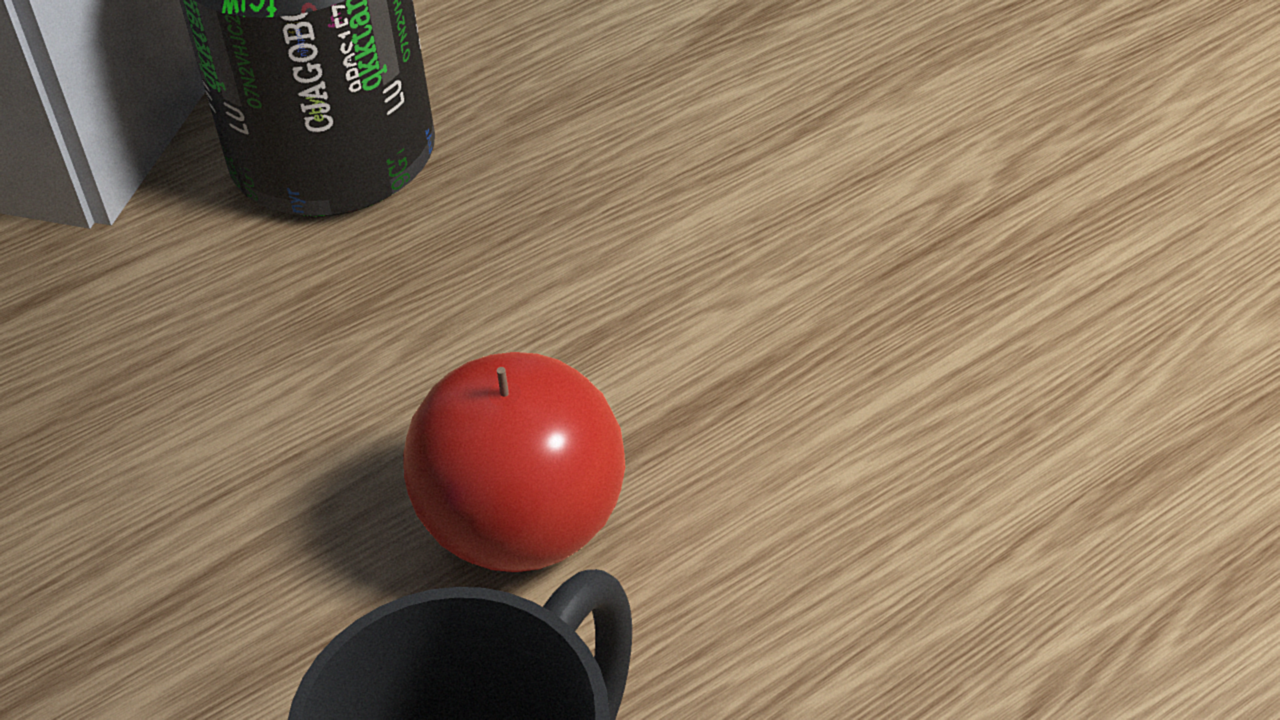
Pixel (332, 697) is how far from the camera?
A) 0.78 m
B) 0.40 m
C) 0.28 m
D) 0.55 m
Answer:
B) 0.40 m
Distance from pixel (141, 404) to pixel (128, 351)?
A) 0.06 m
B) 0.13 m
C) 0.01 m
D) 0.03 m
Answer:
D) 0.03 m
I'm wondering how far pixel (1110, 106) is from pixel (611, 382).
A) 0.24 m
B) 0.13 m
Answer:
A) 0.24 m
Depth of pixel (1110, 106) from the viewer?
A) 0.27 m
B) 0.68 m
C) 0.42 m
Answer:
B) 0.68 m
